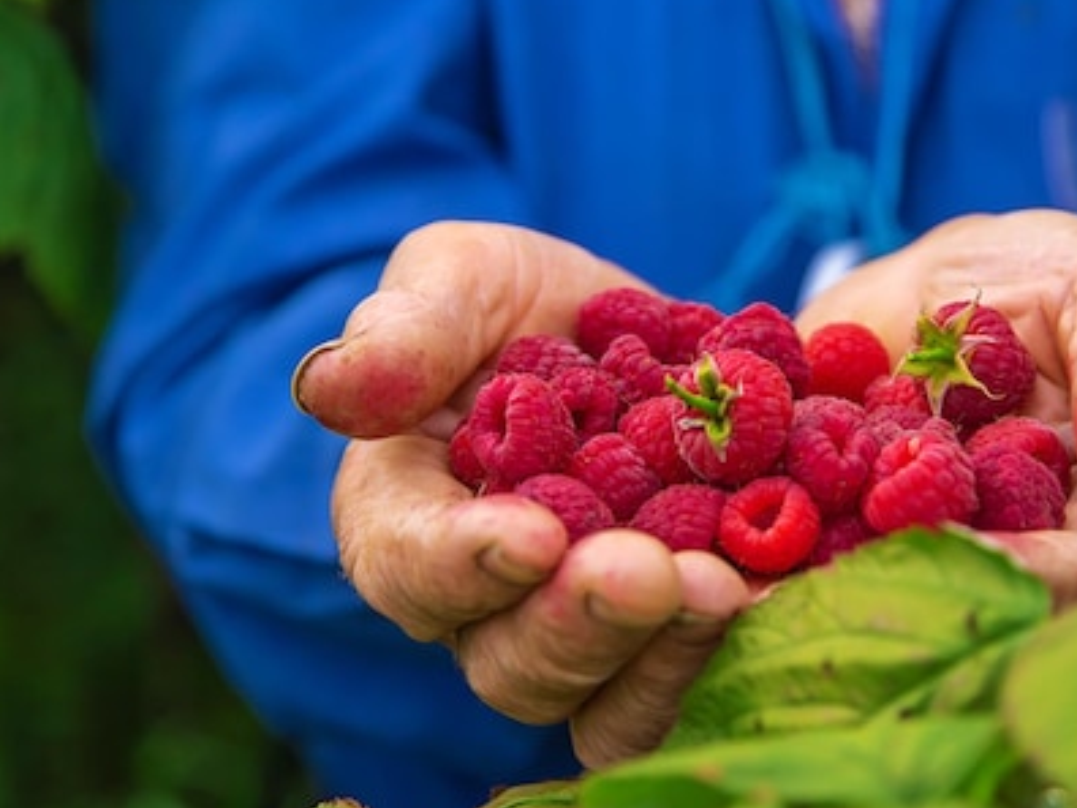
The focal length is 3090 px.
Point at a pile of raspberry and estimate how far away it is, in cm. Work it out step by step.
Location: (765, 431)
Endpoints: (466, 420), (1064, 447)
Size in pixels = √((1064 − 466)² + (447 − 420)²) = 599 px
True size ≈ 12.1 cm
Distance = focal length × true size ÷ size in pixels = 3090 × 12.1 ÷ 599 = 62.4 cm
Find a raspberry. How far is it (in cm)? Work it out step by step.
Location: (732, 417)
Endpoints: (724, 482), (738, 349)
Size in pixels = √((738 − 724)² + (482 − 349)²) = 134 px
True size ≈ 2.7 cm
Distance = focal length × true size ÷ size in pixels = 3090 × 2.7 ÷ 134 = 62.3 cm
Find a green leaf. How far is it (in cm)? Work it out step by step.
Location: (806, 771)
Endpoints: (583, 798), (1007, 749)
Size in pixels = √((1007 − 583)² + (798 − 749)²) = 427 px
True size ≈ 6.1 cm
Distance = focal length × true size ÷ size in pixels = 3090 × 6.1 ÷ 427 = 44.1 cm
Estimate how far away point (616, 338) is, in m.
0.679
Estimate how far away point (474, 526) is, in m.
0.565
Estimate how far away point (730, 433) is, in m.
0.613
